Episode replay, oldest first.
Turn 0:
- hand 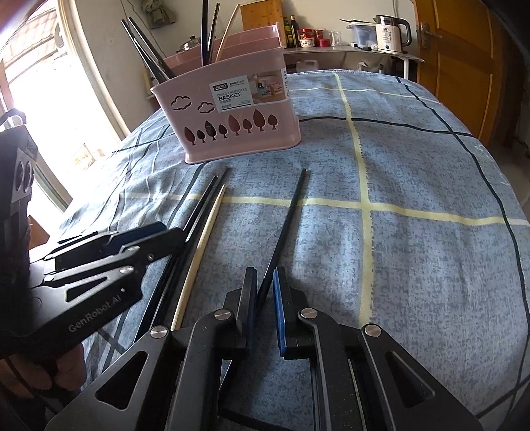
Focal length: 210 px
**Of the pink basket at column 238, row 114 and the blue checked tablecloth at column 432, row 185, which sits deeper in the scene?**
the pink basket

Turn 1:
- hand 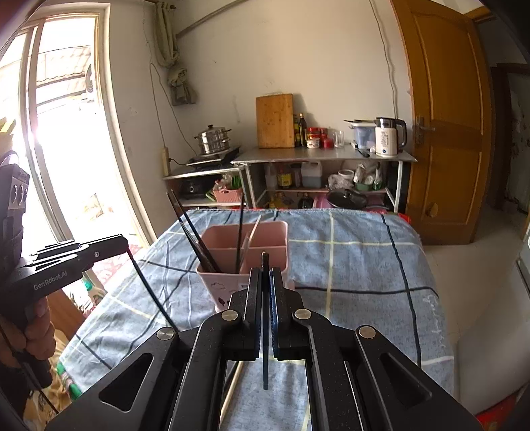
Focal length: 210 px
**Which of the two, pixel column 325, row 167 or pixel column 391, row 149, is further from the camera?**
pixel column 325, row 167

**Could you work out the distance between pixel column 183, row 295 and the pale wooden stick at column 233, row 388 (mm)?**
236 millimetres

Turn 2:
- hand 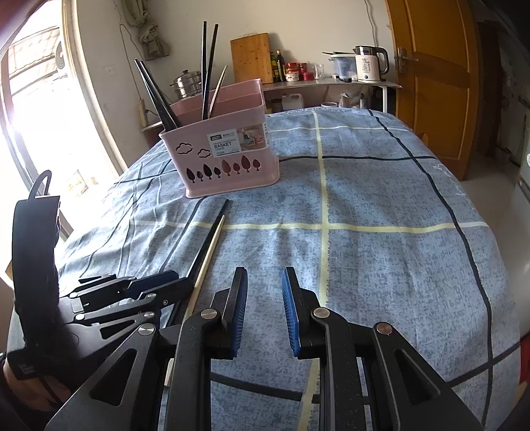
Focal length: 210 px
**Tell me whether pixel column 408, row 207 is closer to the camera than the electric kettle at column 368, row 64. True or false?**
true

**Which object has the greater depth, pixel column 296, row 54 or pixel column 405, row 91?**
pixel column 296, row 54

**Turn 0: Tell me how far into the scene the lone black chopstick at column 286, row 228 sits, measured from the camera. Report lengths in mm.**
147 millimetres

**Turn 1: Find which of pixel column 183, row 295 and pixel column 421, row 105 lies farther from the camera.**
pixel column 421, row 105

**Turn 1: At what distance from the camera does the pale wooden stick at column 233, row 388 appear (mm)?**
221 millimetres

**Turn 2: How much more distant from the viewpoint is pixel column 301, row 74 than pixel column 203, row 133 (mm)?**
1007 millimetres

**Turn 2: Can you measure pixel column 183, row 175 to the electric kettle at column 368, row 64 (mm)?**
1192 millimetres

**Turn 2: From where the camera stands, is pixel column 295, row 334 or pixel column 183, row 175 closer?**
pixel column 295, row 334

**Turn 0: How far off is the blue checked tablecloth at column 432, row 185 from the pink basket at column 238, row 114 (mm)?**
202 millimetres

